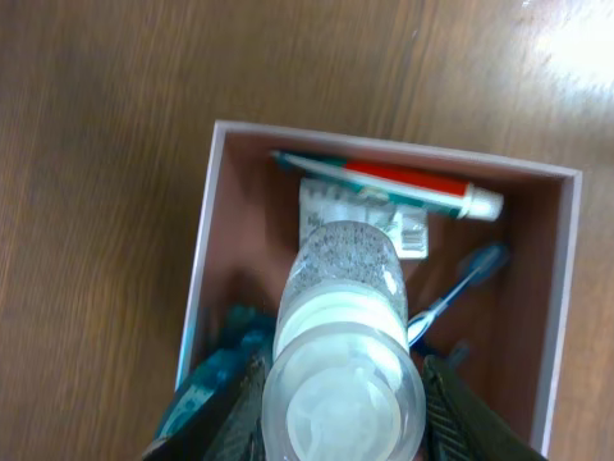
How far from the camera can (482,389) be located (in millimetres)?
287

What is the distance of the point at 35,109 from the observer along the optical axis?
1.085 feet

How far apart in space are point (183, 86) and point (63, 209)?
128mm

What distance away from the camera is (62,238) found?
1.073 ft

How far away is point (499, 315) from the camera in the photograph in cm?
28.4

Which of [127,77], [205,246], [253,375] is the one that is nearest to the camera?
[253,375]

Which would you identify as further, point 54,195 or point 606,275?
point 54,195

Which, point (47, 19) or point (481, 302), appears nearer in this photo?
point (481, 302)

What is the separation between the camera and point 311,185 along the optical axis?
27.3cm

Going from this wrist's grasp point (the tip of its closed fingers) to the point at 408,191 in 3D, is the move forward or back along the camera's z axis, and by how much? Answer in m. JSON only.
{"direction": "forward", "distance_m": 0.151}

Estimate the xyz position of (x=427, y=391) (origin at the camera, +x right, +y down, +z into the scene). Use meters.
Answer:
(0.024, 0.032, 0.080)

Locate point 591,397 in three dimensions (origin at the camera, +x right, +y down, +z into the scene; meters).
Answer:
(0.209, 0.123, 0.283)

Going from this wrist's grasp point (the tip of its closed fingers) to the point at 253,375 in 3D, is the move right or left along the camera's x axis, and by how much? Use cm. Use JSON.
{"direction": "left", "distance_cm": 1.9}

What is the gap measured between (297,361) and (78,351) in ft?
0.98

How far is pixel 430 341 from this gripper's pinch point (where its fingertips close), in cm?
21.9

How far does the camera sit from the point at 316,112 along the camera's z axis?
0.31 m

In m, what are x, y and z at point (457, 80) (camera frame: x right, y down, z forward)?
(0.111, -0.111, 0.297)

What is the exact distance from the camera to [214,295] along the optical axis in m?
0.25

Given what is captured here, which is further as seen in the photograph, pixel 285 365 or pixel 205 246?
pixel 205 246

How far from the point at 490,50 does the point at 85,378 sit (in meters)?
0.39

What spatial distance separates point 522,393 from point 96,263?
1.000ft

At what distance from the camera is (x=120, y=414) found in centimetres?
32.0

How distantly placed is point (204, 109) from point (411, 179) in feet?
0.55

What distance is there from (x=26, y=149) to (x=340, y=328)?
33.5 centimetres

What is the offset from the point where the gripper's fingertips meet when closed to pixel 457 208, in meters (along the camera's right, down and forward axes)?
(0.082, -0.047, 0.148)

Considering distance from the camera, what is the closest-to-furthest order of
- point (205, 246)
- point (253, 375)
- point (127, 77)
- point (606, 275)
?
1. point (253, 375)
2. point (205, 246)
3. point (606, 275)
4. point (127, 77)

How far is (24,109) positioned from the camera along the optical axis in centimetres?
33.1
